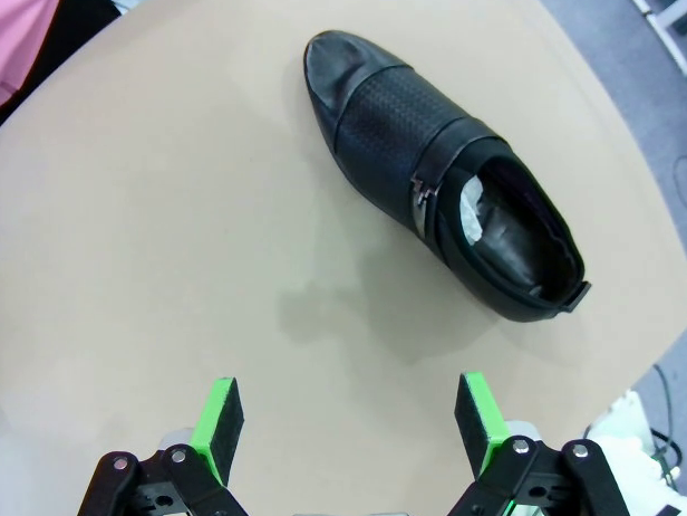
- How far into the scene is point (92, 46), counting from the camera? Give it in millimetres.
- 314mm
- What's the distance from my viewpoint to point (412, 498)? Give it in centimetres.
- 31.9cm
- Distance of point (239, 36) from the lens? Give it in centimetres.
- 31.6cm
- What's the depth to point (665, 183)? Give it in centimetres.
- 122.7cm
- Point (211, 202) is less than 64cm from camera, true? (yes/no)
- yes
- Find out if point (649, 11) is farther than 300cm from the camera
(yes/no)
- no
